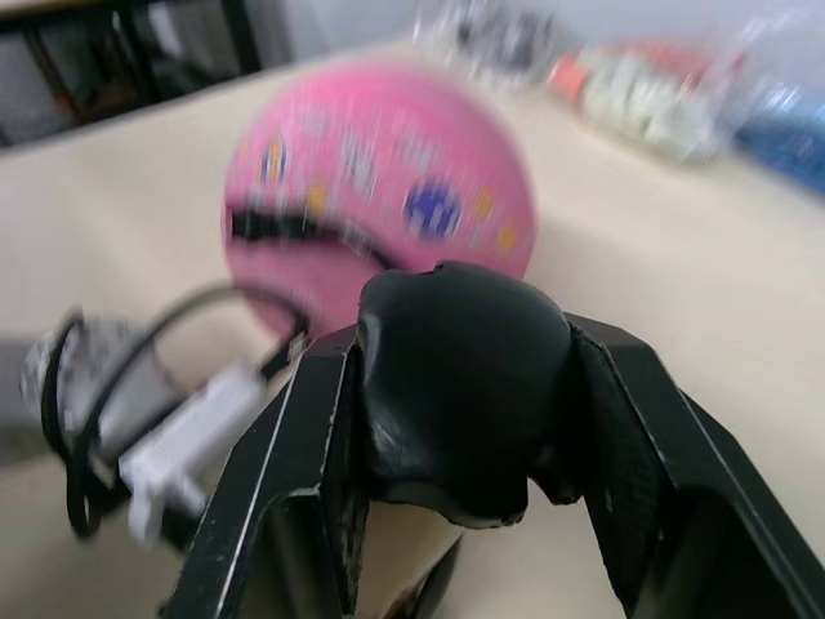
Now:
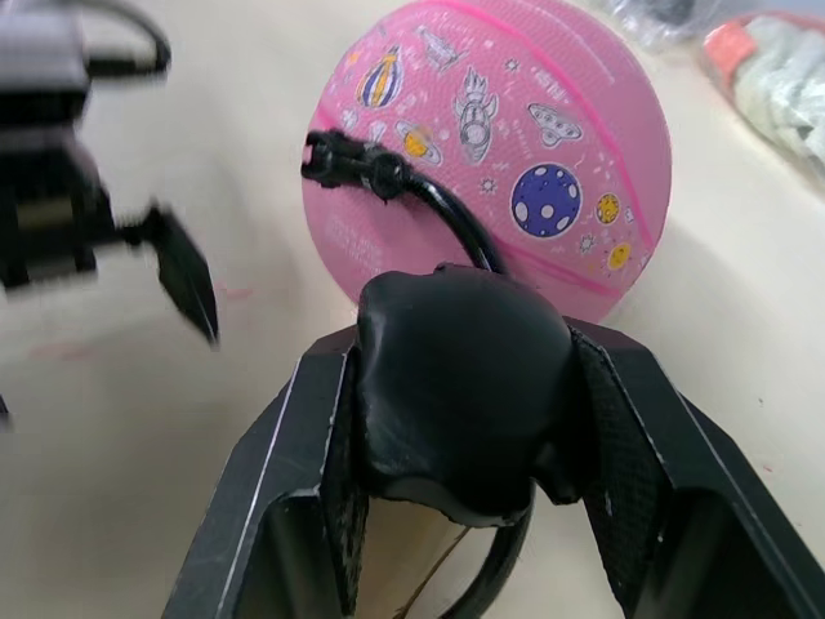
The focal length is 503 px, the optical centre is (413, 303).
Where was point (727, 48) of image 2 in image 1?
[568, 79]
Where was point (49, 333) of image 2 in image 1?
[15, 474]
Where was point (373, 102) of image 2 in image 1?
[272, 175]
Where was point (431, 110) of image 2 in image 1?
[319, 166]
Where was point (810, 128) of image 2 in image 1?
[649, 121]
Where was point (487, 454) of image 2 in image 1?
on the gripper
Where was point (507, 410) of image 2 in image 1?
on the gripper
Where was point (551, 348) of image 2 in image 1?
on the gripper
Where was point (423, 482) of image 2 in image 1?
on the gripper
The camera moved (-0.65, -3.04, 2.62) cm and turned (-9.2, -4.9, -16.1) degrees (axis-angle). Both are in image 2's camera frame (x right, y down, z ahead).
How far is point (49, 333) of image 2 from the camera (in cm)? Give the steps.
Same point in image 1: (15, 474)
Lens distortion: too large to triangulate
Estimated depth ≈ 28.8 cm
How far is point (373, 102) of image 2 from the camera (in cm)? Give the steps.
Same point in image 1: (272, 175)
Lens distortion: small
Corrected for the turn = (272, 175) rotated by (9.2, 4.9, 16.1) degrees = (364, 58)
Parallax in y = 58 − 102 = -44 px
Pixels from centre = 58 − 303 = -245 px
Depth = (focal length × move down − pixels from centre × move ahead) / parallax = (503 × (-3.04) − (-245) × 2.62) / (-44) = (-1529.12 − (-641.9)) / (-44) = -887.22 / (-44) = 20.2 cm
